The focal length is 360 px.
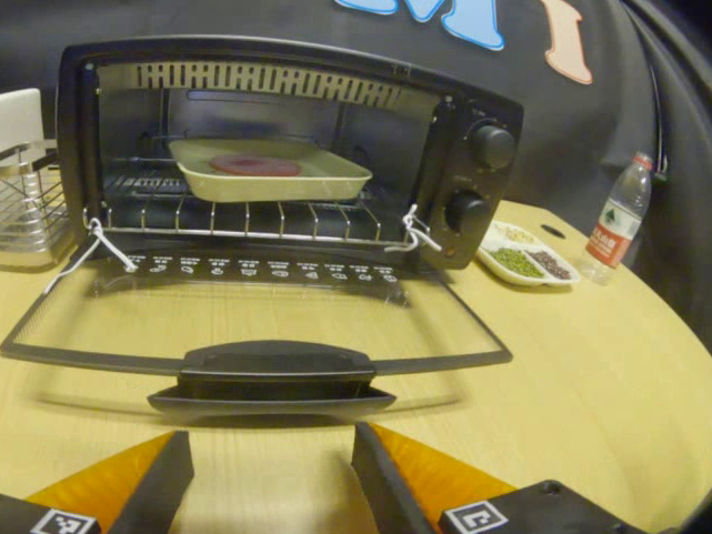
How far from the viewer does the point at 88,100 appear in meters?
0.165

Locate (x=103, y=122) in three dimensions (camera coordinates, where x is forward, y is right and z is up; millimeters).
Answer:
(192, -175, 127)

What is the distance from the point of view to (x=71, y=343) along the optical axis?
0.165m

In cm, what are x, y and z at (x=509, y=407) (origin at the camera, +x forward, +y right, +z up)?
(21.5, 11.4, -10.6)

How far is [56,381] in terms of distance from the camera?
5.64 inches

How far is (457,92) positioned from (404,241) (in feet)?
0.474

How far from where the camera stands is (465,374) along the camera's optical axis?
0.237m

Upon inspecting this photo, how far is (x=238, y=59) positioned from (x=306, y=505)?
0.288 m

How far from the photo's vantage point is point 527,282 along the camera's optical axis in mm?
367

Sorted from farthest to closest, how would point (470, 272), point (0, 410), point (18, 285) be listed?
point (470, 272)
point (18, 285)
point (0, 410)

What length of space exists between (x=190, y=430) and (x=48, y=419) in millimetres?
84

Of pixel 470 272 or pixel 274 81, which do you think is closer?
pixel 274 81

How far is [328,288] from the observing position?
0.288m

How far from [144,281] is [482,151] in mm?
287

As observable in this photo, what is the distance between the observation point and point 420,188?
0.915 feet

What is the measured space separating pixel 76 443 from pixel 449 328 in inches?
10.63

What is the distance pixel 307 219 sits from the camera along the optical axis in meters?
0.276

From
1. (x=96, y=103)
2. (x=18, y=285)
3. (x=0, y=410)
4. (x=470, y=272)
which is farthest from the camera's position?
(x=470, y=272)

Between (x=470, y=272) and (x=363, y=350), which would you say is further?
(x=470, y=272)

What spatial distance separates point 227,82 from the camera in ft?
0.676

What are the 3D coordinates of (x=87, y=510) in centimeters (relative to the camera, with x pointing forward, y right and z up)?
(5.5, -6.9, -8.0)

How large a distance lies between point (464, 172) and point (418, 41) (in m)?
0.442
